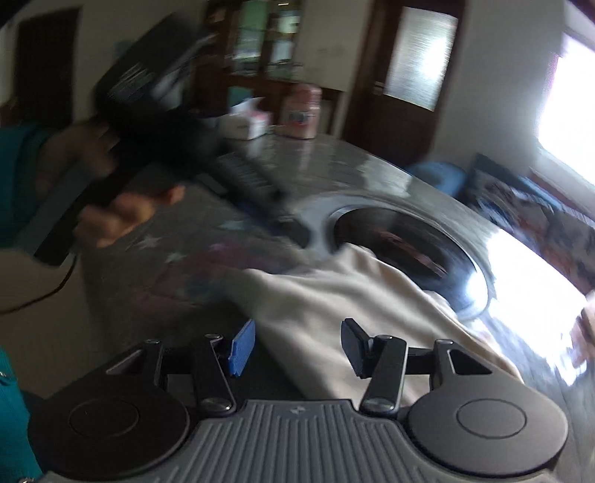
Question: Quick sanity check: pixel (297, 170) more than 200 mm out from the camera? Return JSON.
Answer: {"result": true}

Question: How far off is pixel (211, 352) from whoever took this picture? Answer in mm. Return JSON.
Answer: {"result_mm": 82}

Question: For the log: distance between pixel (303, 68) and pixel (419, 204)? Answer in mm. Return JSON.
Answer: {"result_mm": 2556}

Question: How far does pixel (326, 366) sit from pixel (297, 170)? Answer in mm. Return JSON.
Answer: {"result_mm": 401}

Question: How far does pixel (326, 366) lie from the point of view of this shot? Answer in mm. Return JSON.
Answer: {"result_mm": 161}

